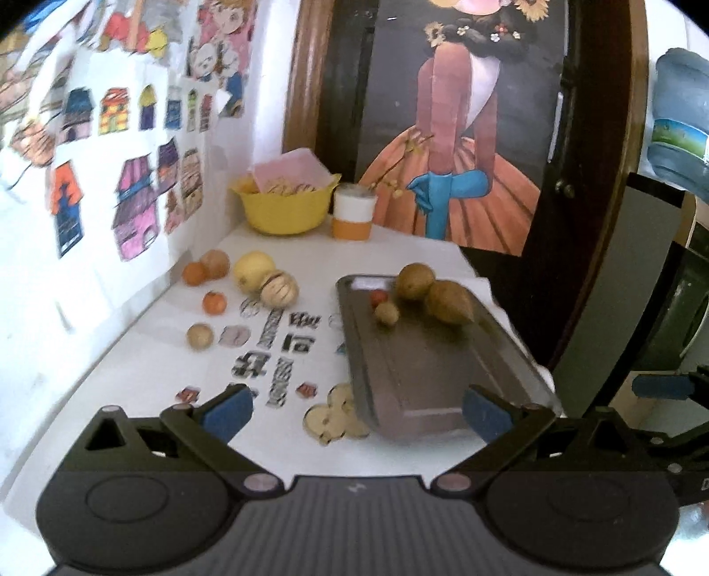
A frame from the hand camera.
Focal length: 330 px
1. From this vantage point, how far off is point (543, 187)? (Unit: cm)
89.8 cm
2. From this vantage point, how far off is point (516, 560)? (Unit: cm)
3.4 cm
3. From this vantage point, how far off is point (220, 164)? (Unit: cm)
51.8 cm
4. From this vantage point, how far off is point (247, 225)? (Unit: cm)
66.4 cm
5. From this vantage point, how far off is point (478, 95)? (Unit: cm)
76.8 cm
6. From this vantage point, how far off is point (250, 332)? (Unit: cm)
35.2 cm
